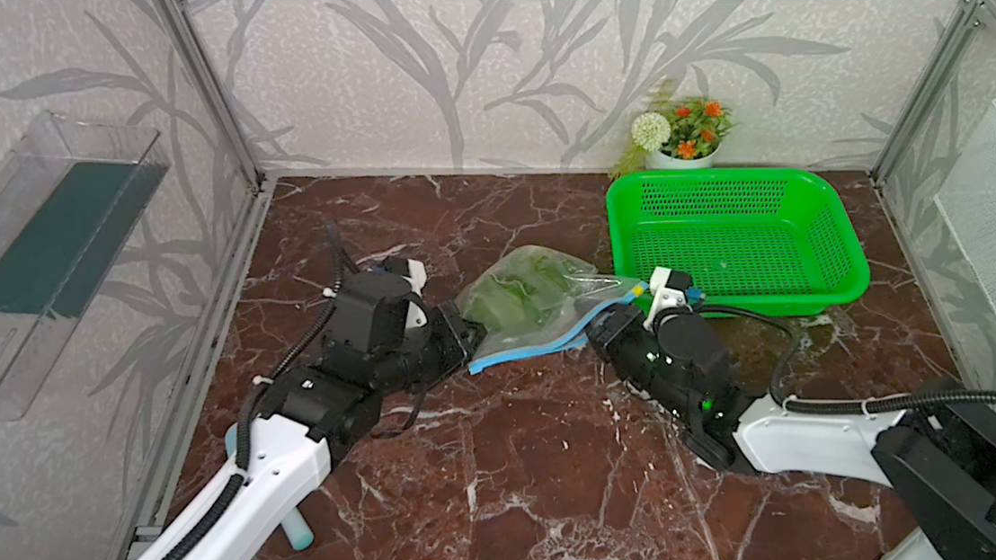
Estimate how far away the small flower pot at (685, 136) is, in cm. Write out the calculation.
Endpoints: (675, 103), (695, 170)
Physical span ≈ 11.8 cm
Apparent span = √((695 - 675)² + (170 - 103)²) = 70 px
Focal length ≈ 660 px
Distance = focal length × physical span / apparent span = 660 × 11.8 / 70 = 111.3 cm
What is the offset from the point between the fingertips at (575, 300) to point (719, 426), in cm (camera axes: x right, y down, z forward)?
13.6, 10.9, -18.3
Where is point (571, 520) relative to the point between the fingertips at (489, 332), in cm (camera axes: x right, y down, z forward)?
10.0, 24.8, 5.3
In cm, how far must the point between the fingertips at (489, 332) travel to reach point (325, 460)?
28.4
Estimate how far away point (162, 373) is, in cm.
99.6
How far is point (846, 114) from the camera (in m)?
1.18
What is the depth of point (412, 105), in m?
1.16
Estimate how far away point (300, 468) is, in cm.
51.2
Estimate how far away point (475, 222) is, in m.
1.16
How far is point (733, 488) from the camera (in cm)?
86.7
